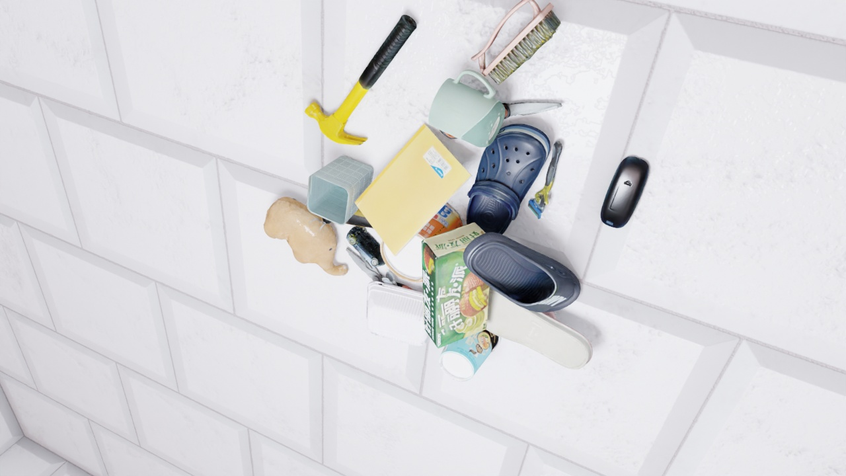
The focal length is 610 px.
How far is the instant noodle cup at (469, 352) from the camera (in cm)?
127.6
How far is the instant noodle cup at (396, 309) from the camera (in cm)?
133.2
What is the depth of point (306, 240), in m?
1.31
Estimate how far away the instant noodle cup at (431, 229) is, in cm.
118.7
